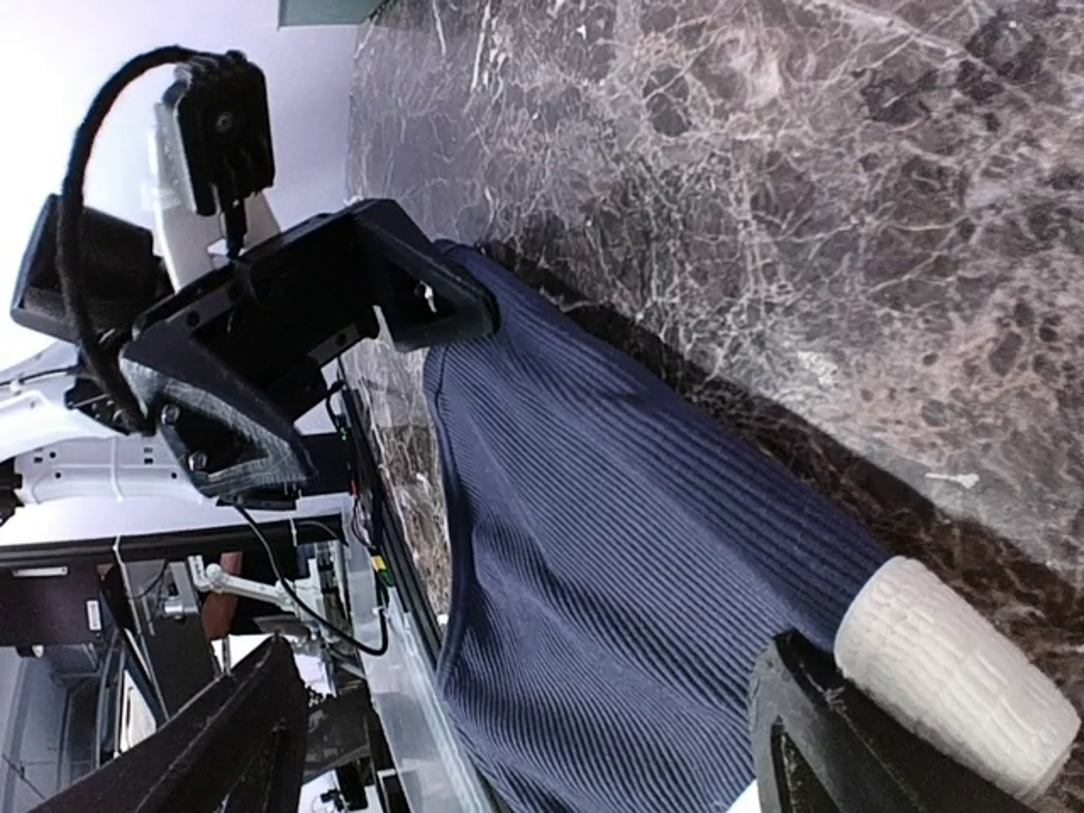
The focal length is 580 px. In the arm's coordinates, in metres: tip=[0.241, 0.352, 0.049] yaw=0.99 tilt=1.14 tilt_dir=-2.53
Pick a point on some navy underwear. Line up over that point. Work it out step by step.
Navy underwear: at (627, 561)
Going straight down, the gripper lands at: (679, 652)
Gap right in the picture ≈ -0.022 m
Gap up in the picture ≈ 0.013 m
Picture right, in the arm's axes = (cos(yaw), sin(yaw)) = (cos(0.99), sin(0.99)) = (0.549, 0.836)
Picture up, in the arm's axes = (-sin(yaw), cos(yaw)) = (-0.836, 0.549)
Move = gap right · picture right + gap up · picture up = -0.022 · (0.549, 0.836) + 0.013 · (-0.836, 0.549) = (-0.023, -0.011) m
New position = tip + move = (0.241, 0.352) + (-0.023, -0.011) = (0.218, 0.341) m
Length of the move = √((-0.023)² + (-0.011)²) = 0.025 m
Lined up before moving (within 0.02 m)? 0.025 ≥ 0.02, so no
